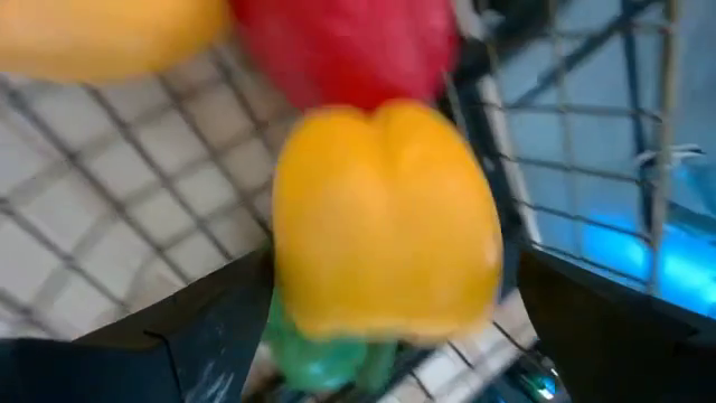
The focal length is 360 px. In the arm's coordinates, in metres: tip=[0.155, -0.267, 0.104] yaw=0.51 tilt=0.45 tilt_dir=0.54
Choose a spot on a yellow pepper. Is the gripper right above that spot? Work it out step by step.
Yellow pepper: pixel (385, 218)
Going straight down, the gripper lands at: (398, 266)
Error right in the image ≈ -0.008 m
Error up in the image ≈ 0.019 m
Image right, in the arm's axes = (cos(yaw), sin(yaw)) = (cos(0.51), sin(0.51)) = (0.873, 0.488)
Image up, in the arm's axes = (-sin(yaw), cos(yaw)) = (-0.488, 0.873)
Move = error right * image right + error up * image up = -0.008 * (0.873, 0.488) + 0.019 * (-0.488, 0.873) = (-0.016, 0.013) m
New position = tip + move = (0.155, -0.267) + (-0.016, 0.013) = (0.139, -0.254) m
Length of the move = sqrt((-0.016)^2 + 0.013^2) = 0.021 m
Lined up (within 0.02 m)? 0.021 >= 0.02, so no
